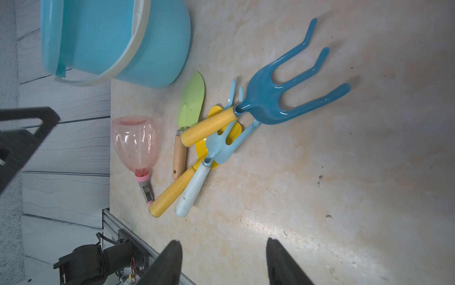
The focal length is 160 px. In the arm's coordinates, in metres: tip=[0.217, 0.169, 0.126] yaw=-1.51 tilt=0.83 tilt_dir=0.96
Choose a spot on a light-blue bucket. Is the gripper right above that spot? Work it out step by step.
Light-blue bucket: pixel (122, 40)
Going straight down, the gripper lands at: (290, 201)
Offset right in the image ≈ -0.176 m
Offset up in the image ≈ 0.187 m
Image right, in the arm's axes = (cos(yaw), sin(yaw)) = (cos(-1.51), sin(-1.51)) = (0.061, -0.998)
Image up, in the arm's axes = (-sin(yaw), cos(yaw)) = (0.998, 0.061)
Move = offset right * image right + offset up * image up = -0.176 * (0.061, -0.998) + 0.187 * (0.998, 0.061) = (0.176, 0.187) m
Target = tip + move = (0.217, 0.169) + (0.176, 0.187) = (0.393, 0.356) m
Length of the move = sqrt(0.176^2 + 0.187^2) = 0.257 m
Lined up (within 0.02 m)? 0.257 >= 0.02, so no
